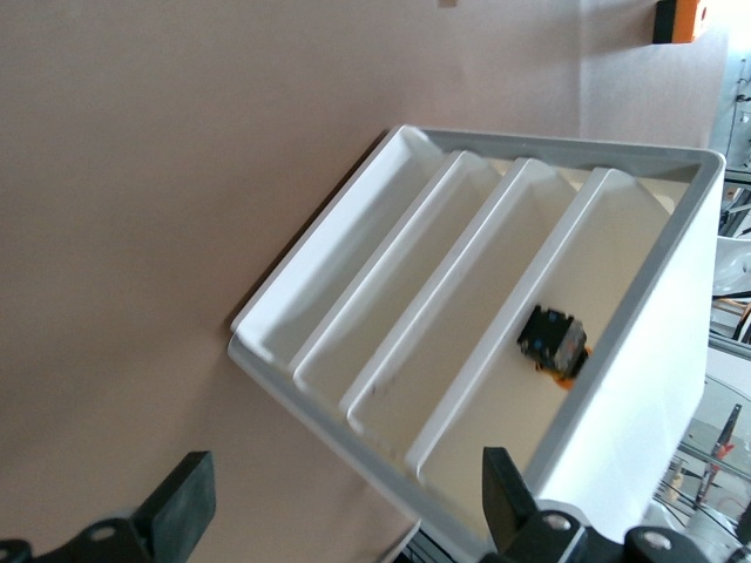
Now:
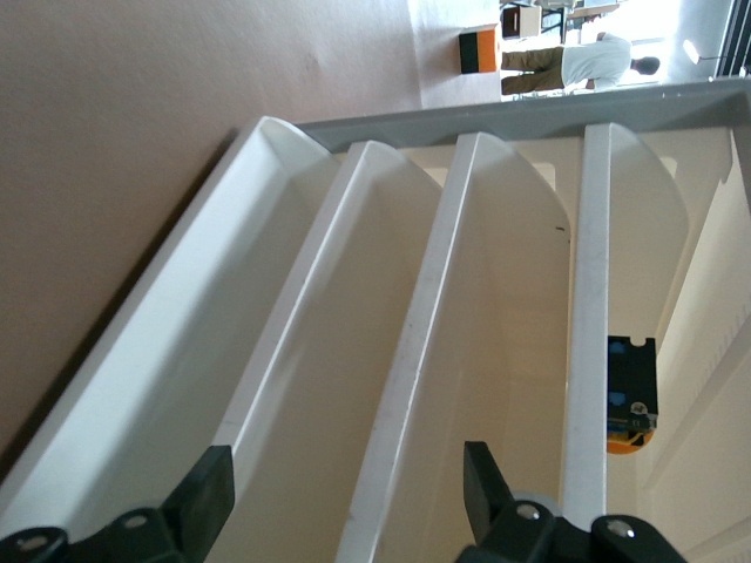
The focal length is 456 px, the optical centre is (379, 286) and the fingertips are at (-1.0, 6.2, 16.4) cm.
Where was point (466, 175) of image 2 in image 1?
[507, 188]
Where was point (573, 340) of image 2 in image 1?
[506, 303]
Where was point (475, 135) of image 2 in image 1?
[527, 160]
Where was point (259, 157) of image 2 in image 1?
[399, 149]
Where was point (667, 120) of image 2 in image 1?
[655, 172]
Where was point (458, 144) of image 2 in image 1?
[514, 164]
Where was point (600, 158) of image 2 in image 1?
[590, 192]
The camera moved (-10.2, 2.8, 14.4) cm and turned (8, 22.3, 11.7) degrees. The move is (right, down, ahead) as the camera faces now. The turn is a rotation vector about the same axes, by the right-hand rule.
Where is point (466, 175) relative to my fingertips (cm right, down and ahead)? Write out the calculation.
Match in image 1: (507, 188)
Lens distortion: small
Without the rotation = (507, 188) rotated by (-8, -22.3, -11.7) degrees = (311, 250)
Shift in x = 311 − 466 = -155 px
Pixels from centre = 311 − 379 = -68 px
Depth = (focal length × move right − pixels from centre × move ahead) ÷ shift = (456 × (-10.2) − (-68) × 14.4) ÷ (-155) = (-4651.2 − (-979.2)) ÷ (-155) = -3672 ÷ (-155) = 23.7 cm
Right of the camera = (x − centre x) × depth ÷ focal length = (466 − 379) × 23.7 ÷ 456 = 4.5 cm
Down from the camera = (y − centre y) × depth ÷ focal length = (175 − 286) × 23.7 ÷ 456 = -5.8 cm
From the fingertips = (right, down, depth) − fingertips = (4.5, -5.8, 23.7) − (-1.0, 6.2, 16.4) = (5.5, -12.0, 7.3) cm
Would closing now pinch that exact spot? no
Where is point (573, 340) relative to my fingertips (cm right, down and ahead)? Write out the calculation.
Match in image 1: (506, 303)
Lens distortion: small
Without the rotation = (506, 303) rotated by (-8, -22.3, -11.7) degrees = (334, 359)
Shift in x = 334 − 573 = -239 px
Pixels from centre = 334 − 379 = -45 px
Depth = (focal length × move right − pixels from centre × move ahead) ÷ shift = (456 × (-10.2) − (-45) × 14.4) ÷ (-239) = (-4651.2 − (-648)) ÷ (-239) = -4003.2 ÷ (-239) = 16.7 cm
Right of the camera = (x − centre x) × depth ÷ focal length = (573 − 379) × 16.7 ÷ 456 = 7.1 cm
Down from the camera = (y − centre y) × depth ÷ focal length = (340 − 286) × 16.7 ÷ 456 = 2.0 cm
From the fingertips = (right, down, depth) − fingertips = (7.1, 2.0, 16.7) − (-1.0, 6.2, 16.4) = (8.1, -4.2, 0.3) cm
Would closing now pinch that exact spot? no
